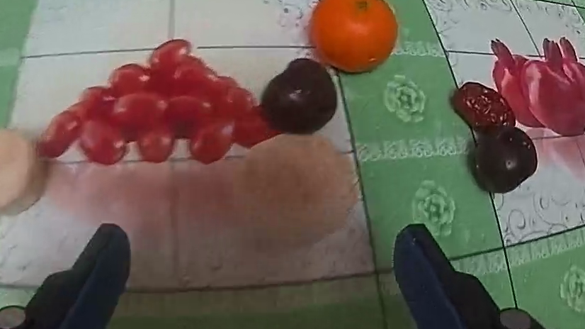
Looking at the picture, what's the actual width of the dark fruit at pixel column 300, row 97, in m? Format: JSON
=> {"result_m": 0.028}
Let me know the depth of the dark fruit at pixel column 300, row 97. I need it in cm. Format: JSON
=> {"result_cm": 14.9}
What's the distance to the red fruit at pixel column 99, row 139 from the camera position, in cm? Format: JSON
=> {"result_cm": 15.3}
